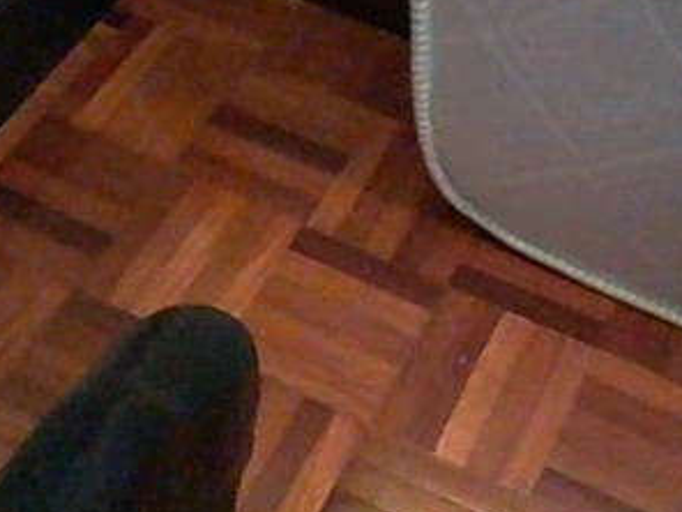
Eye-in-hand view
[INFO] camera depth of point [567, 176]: 59.7cm
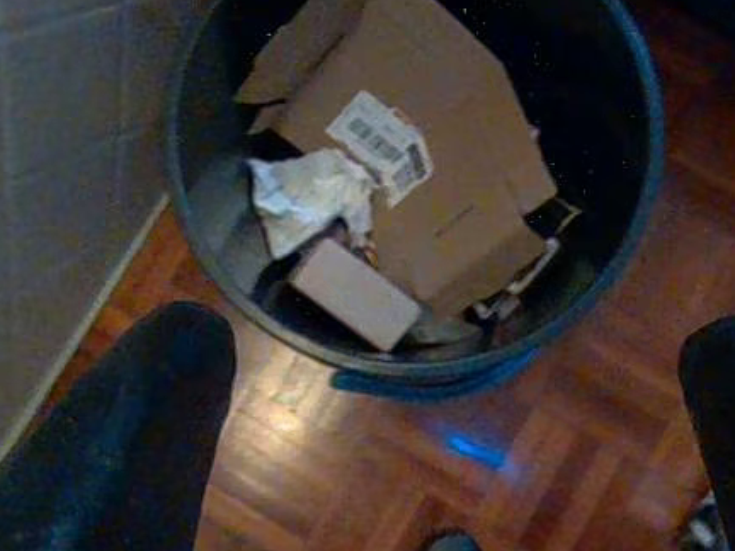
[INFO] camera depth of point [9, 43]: 49.9cm
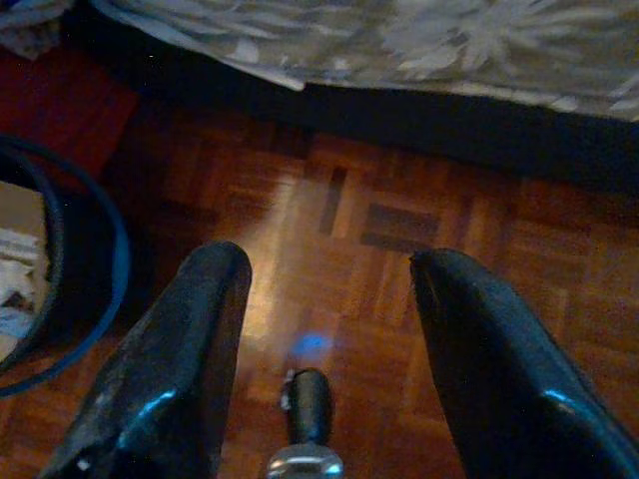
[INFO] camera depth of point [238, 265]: 8.7cm
